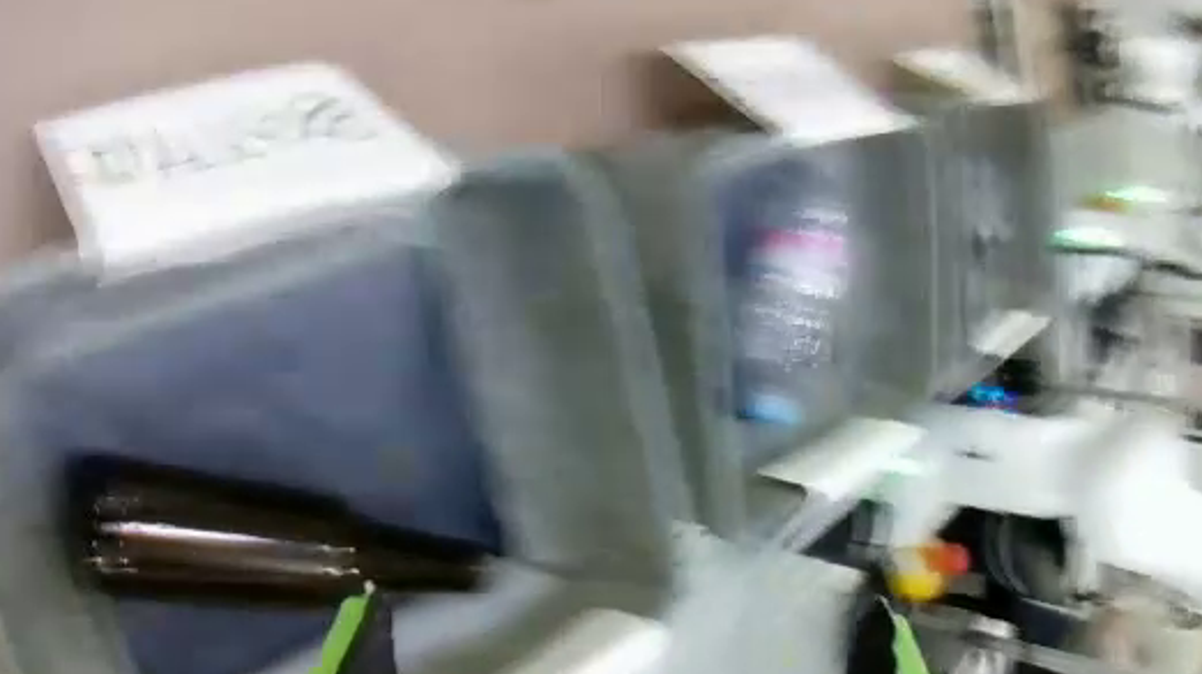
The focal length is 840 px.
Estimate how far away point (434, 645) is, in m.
0.40
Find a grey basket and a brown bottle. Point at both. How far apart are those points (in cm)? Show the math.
Grey basket: at (293, 362), depth ≈ 35.9 cm
Brown bottle: at (164, 534), depth ≈ 28.8 cm
Difference in the image plane ≈ 7.5 cm
Depth difference = 35.9 - 28.8 = 7.1 cm
Distance = sqrt(difference in the image plane^2 + depth difference^2) = sqrt(7.5^2 + 7.1^2) = 10.3 cm
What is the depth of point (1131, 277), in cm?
206.1
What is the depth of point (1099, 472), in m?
0.74
